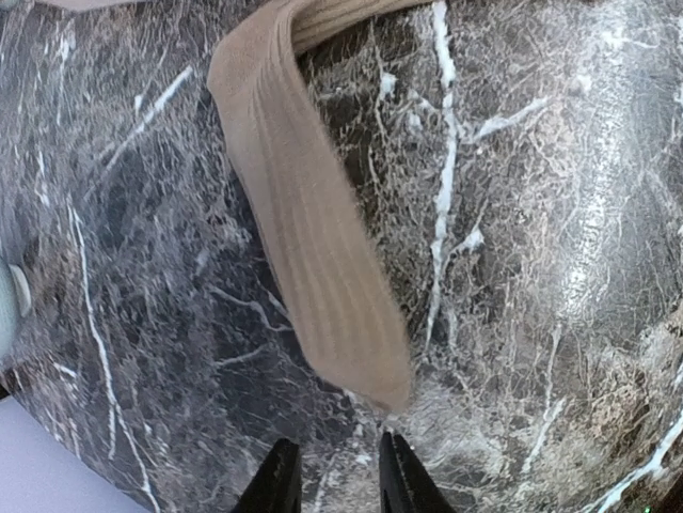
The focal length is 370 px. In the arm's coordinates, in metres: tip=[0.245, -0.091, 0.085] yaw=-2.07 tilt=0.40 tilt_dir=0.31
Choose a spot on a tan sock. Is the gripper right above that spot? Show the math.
Tan sock: pixel (347, 320)
Where the gripper would land: (383, 361)
Offset right in the picture ≈ -0.016 m
Offset up in the picture ≈ 0.019 m
Picture right, in the arm's axes = (cos(yaw), sin(yaw)) = (cos(-2.07), sin(-2.07)) = (-0.479, -0.878)
Picture up, in the arm's axes = (-sin(yaw), cos(yaw)) = (0.878, -0.479)
Move = offset right × picture right + offset up × picture up = -0.016 × (-0.479, -0.878) + 0.019 × (0.878, -0.479) = (0.024, 0.005) m
Target = tip + move = (0.245, -0.091) + (0.024, 0.005) = (0.269, -0.086) m
Length of the move = √(0.024² + 0.005²) = 0.025 m
Lined up (within 0.02 m)? 0.025 ≥ 0.02, so no
